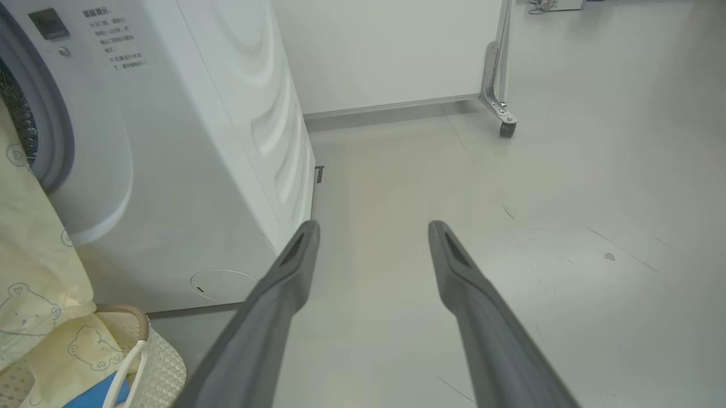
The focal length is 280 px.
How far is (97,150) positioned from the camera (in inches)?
11.69

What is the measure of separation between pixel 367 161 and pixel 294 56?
1.176ft

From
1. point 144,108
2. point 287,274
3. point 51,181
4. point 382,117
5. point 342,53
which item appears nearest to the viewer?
point 287,274

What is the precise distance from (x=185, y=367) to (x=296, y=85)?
77.0cm

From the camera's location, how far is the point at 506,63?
0.856m

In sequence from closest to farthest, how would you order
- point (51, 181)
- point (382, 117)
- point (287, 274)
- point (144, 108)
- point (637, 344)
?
point (287, 274) → point (144, 108) → point (51, 181) → point (637, 344) → point (382, 117)

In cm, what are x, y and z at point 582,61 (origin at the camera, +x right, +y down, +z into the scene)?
(101.2, -74.9, 122.0)

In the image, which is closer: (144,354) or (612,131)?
(144,354)

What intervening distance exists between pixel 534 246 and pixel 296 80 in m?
0.773

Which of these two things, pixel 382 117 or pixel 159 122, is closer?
pixel 159 122

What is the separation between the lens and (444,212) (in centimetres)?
65.1

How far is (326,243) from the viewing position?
24.76 inches

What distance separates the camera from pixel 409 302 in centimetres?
50.2

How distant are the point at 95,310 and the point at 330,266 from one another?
37.8 centimetres

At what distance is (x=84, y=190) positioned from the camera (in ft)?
1.082

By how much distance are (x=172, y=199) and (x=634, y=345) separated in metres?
0.685

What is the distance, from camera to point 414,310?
490mm

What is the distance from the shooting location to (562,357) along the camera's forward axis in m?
0.408

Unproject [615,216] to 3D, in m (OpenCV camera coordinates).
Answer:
(0.550, -0.018, 0.582)

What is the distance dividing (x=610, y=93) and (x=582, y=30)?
0.955m

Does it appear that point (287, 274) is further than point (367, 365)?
No

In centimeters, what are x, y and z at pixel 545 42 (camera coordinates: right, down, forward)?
(100.0, -98.9, 145.5)

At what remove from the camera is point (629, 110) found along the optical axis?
2.874 ft
